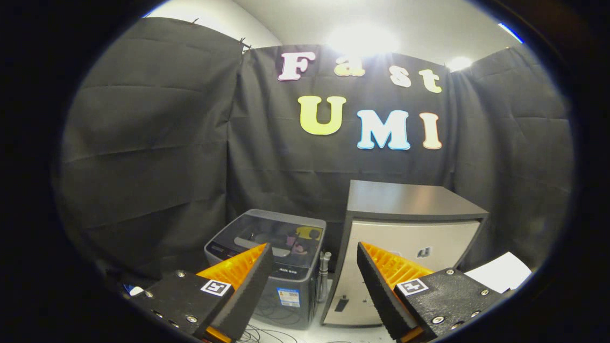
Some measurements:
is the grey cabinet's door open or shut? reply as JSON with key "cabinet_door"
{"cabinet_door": "shut"}
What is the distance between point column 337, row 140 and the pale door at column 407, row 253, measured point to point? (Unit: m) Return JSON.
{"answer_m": 0.928}
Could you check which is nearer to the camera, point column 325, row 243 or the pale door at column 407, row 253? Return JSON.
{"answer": "pale door at column 407, row 253"}
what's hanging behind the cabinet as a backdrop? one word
Curtain
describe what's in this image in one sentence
A fisheye view past two orange-and-black gripper fingers shows a dark box-shaped machine with a clear lid and a grey cabinet with a pale front, in front of black curtains with colourful letters reading "Fast UMI".
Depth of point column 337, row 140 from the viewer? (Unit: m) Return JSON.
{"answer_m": 1.122}
